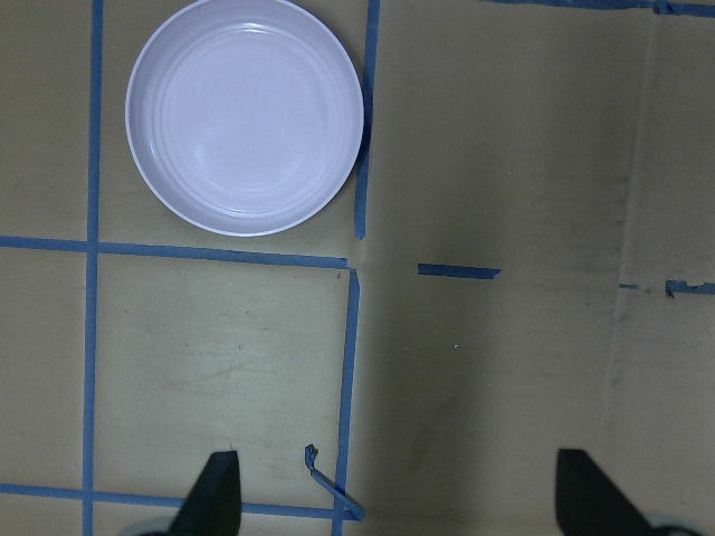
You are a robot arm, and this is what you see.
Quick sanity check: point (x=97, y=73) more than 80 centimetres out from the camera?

No.

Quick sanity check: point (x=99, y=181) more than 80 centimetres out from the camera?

No.

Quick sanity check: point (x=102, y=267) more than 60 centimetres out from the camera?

No.

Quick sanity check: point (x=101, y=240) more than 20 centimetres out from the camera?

Yes.

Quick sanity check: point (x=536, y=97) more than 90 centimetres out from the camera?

No.

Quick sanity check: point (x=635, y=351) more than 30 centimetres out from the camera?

Yes.

